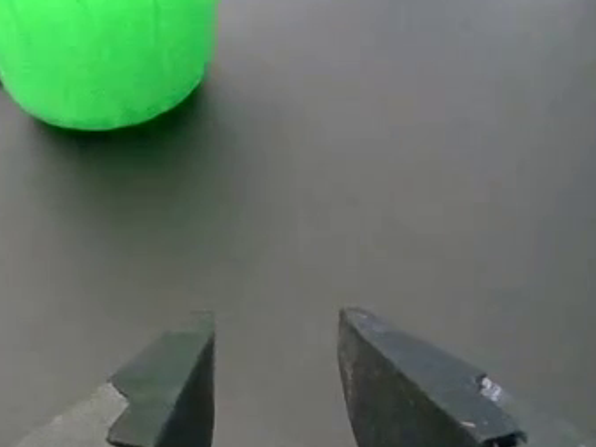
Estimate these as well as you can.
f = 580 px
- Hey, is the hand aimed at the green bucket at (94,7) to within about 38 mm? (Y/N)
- N
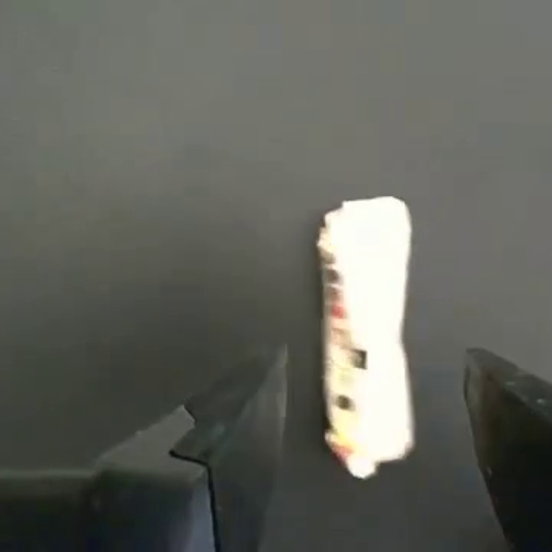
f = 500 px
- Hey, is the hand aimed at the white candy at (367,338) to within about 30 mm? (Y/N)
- Y
